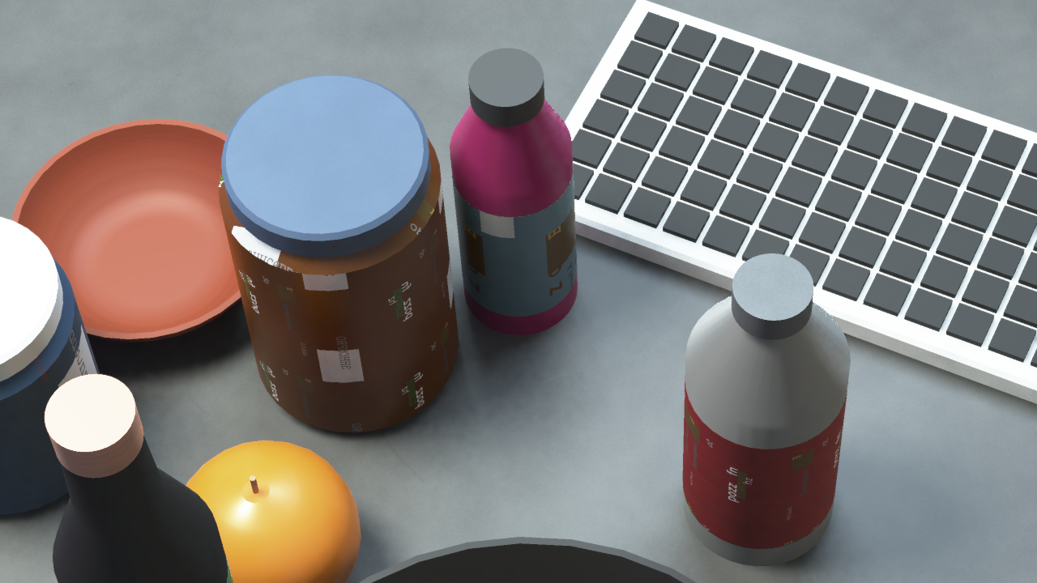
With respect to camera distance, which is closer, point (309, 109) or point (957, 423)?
point (309, 109)

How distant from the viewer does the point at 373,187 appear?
3.313ft

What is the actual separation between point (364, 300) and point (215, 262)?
0.15 m

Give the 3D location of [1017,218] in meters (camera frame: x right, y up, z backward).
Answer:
(0.220, 0.032, -1.145)

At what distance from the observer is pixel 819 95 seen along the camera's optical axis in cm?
118.9

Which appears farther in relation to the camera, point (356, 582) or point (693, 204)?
point (693, 204)

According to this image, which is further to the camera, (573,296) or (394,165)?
(573,296)

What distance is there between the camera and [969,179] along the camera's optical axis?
1162mm

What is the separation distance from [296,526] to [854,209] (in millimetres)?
301

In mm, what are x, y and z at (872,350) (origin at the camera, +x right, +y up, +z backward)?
(154, -26, -1130)

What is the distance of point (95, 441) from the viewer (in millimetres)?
849

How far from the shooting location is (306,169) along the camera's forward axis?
1.02 m

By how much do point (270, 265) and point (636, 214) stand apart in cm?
20.5

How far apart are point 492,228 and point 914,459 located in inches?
8.02

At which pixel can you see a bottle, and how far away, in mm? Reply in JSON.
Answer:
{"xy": [763, 416], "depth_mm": 980}

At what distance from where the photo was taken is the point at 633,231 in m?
1.15

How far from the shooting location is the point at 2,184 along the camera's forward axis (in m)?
1.20

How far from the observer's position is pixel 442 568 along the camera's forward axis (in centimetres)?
103.3
